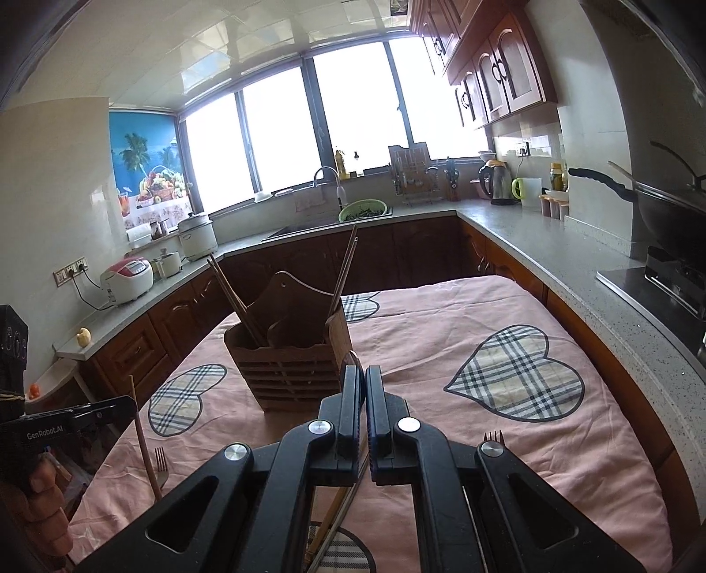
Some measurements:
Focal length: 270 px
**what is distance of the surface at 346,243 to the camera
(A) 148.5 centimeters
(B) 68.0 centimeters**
A

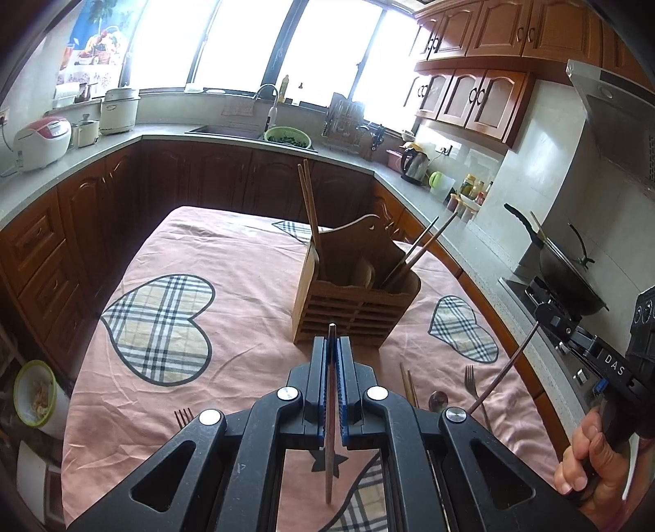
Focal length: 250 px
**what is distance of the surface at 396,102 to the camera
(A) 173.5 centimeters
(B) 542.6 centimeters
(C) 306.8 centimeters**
A

